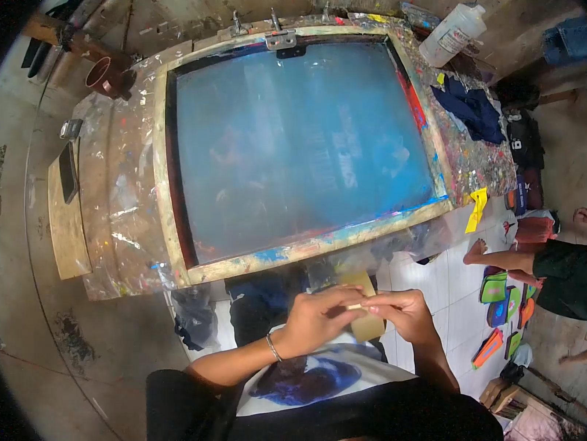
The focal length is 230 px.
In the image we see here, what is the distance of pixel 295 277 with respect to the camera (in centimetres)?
48.0

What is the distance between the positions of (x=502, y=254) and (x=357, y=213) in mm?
1706

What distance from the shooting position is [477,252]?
111.4cm

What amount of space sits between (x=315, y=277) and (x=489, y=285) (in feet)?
5.337

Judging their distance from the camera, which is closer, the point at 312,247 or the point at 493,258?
the point at 312,247

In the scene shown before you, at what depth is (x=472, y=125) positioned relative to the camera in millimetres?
405

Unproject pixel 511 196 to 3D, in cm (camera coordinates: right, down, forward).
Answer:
(154.3, -17.2, 102.6)

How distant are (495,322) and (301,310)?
199.3 cm

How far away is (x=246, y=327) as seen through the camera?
0.442 metres

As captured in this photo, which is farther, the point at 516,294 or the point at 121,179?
the point at 516,294

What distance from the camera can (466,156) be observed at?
403 mm

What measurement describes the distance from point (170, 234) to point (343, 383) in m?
0.344

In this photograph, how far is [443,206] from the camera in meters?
0.362

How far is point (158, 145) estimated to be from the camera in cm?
33.7

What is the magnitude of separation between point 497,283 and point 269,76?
1931 mm

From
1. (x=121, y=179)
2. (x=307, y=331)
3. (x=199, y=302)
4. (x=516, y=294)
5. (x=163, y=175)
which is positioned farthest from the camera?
(x=516, y=294)

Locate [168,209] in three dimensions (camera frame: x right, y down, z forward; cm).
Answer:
(-21.4, -1.9, 34.2)

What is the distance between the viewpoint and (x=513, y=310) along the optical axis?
1163 mm

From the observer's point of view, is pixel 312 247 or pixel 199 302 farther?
pixel 199 302

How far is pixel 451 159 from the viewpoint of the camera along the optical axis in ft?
1.317

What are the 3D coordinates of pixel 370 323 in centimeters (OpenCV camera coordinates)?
(11.5, 15.8, 30.2)

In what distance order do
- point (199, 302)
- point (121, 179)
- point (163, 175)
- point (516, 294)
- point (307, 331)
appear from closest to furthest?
point (307, 331) < point (163, 175) < point (121, 179) < point (199, 302) < point (516, 294)

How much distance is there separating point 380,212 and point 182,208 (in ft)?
1.183
